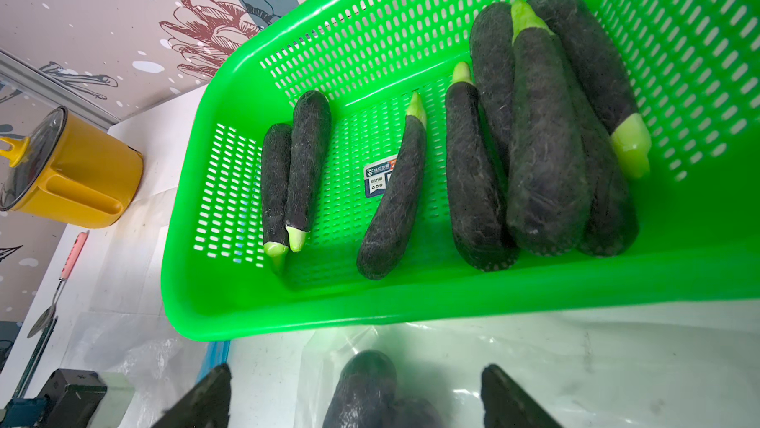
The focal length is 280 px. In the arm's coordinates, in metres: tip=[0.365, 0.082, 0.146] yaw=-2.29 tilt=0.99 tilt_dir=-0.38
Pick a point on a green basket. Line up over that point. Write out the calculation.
Green basket: pixel (373, 40)
Spot straight below the gripper: (441, 371)
Error right in the picture ≈ -0.017 m
Error up in the picture ≈ 0.263 m
Picture right, in the arm's axes = (cos(yaw), sin(yaw)) = (cos(-2.29), sin(-2.29)) = (-0.659, -0.752)
Picture up, in the arm's axes = (-sin(yaw), cos(yaw)) = (0.752, -0.659)
Move = error right · picture right + error up · picture up = -0.017 · (-0.659, -0.752) + 0.263 · (0.752, -0.659) = (0.209, -0.161) m
Goal = tip + move = (0.365, 0.082) + (0.209, -0.161) = (0.574, -0.079) m
Distance to move = √(0.209² + (-0.161)²) = 0.264 m
Already lined up (within 0.02 m)? 0.264 ≥ 0.02, so no
